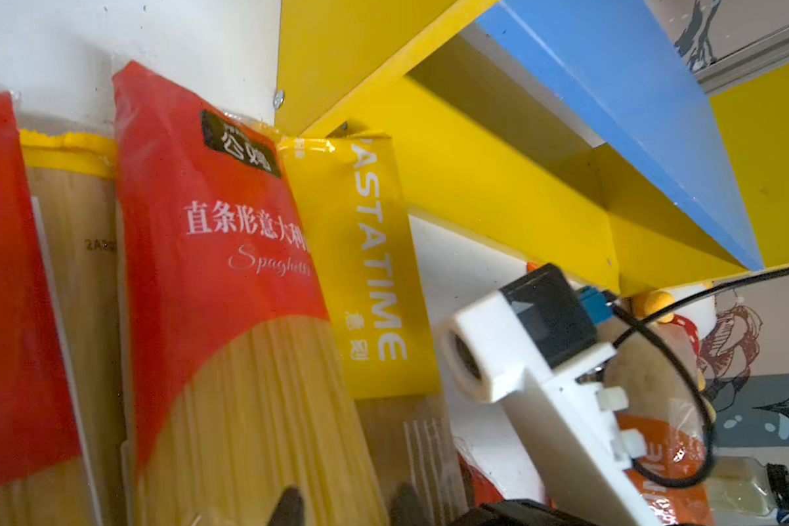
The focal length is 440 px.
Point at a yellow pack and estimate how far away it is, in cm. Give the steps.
Position in the image: (342, 173)
Endpoints: (333, 139), (393, 396)
Apparent size = sqrt((393 - 333)**2 + (396 - 139)**2) = 264 px
Real size ~ 13.3 cm
Depth = focal length * real size / apparent size = 440 * 13.3 / 264 = 22.2 cm
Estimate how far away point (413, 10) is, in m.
0.184
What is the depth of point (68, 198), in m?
0.154
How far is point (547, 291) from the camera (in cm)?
14.8
